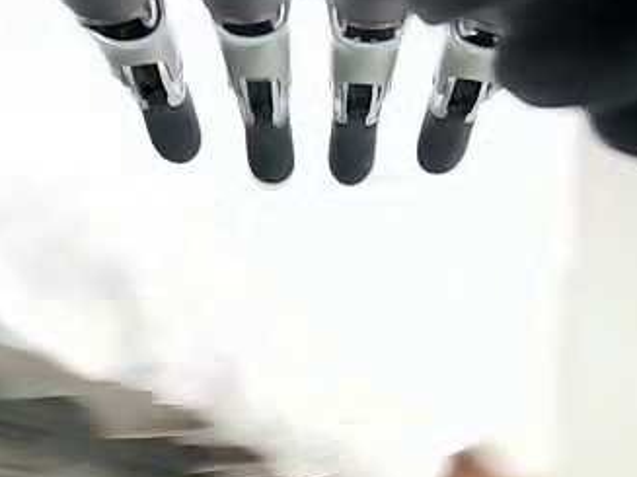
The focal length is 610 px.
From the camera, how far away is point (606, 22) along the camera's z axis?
64 mm

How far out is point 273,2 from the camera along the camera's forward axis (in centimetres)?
12.2

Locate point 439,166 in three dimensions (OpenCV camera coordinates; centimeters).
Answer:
(3.8, -2.2, 19.2)

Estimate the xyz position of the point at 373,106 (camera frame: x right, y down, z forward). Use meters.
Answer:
(0.015, -0.035, 0.166)

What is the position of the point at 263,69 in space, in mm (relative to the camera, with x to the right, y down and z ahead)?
(-13, -40, 151)

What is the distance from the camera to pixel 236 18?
0.129m

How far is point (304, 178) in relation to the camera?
0.568 meters

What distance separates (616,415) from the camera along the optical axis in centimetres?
96.8

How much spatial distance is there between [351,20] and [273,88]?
32 mm

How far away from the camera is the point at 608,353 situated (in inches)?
39.42

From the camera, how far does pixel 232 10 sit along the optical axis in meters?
0.124

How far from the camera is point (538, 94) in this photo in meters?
0.074

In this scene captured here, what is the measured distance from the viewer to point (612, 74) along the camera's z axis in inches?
2.59

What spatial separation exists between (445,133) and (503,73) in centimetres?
10.1
